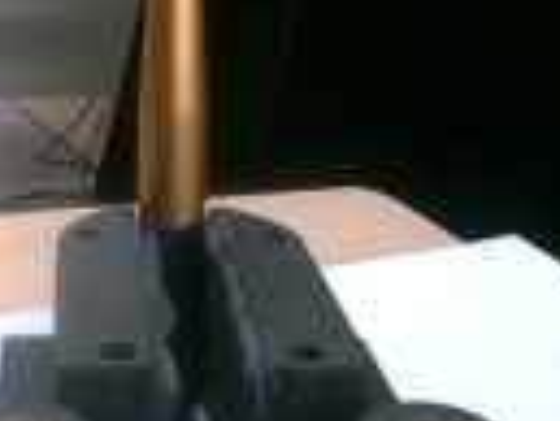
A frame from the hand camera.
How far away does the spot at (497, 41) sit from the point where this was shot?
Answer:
1370mm.
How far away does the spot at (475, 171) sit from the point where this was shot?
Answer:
1397mm.
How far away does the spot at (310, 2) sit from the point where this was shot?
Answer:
1500mm.
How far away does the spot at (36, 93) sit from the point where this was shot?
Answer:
1795mm.
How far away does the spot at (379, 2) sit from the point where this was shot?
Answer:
1518mm.
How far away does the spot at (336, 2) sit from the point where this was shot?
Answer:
1509mm.
